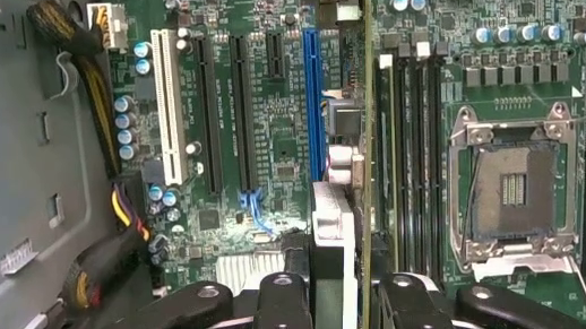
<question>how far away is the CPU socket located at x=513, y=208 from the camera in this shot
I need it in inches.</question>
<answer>Around 10.5 inches.</answer>
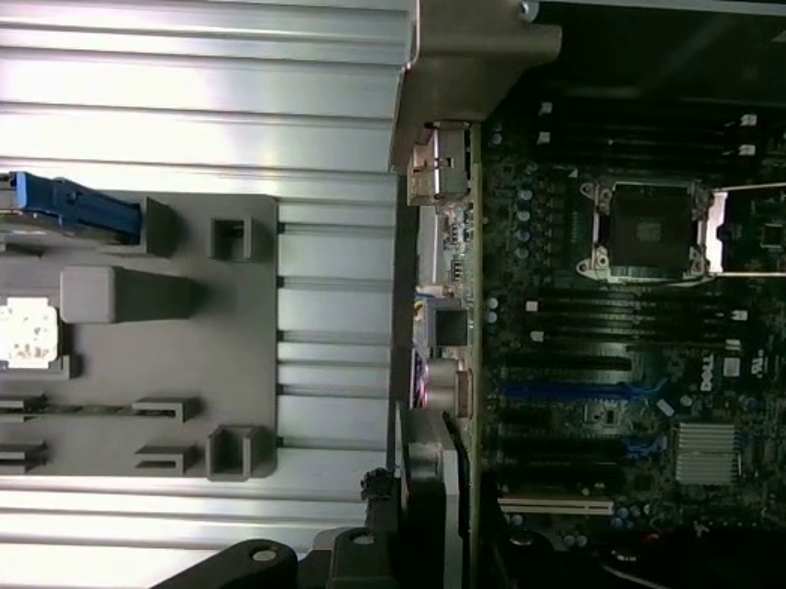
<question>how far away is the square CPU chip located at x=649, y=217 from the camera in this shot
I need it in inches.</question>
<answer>Around 16.5 inches.</answer>
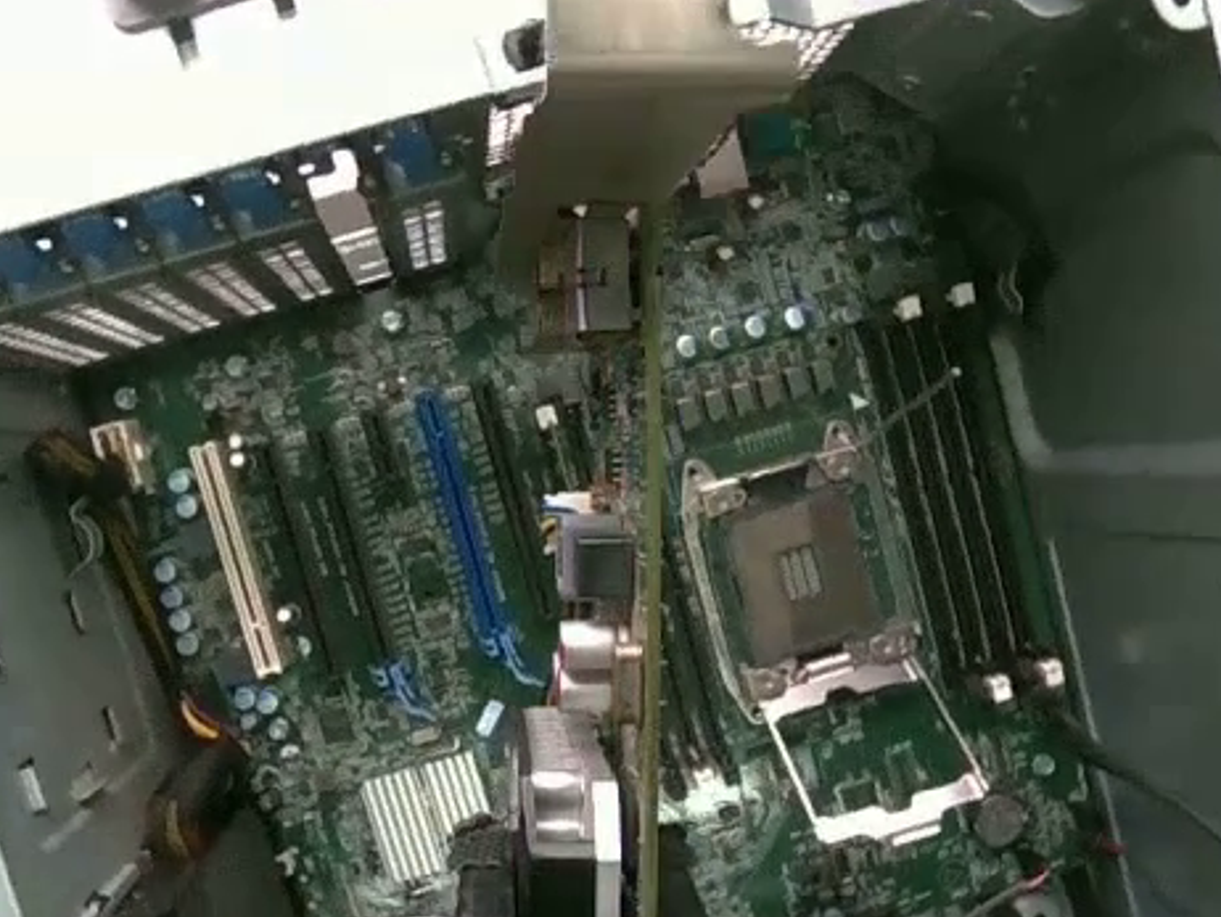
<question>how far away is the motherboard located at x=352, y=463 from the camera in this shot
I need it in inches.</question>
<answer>Around 15.0 inches.</answer>
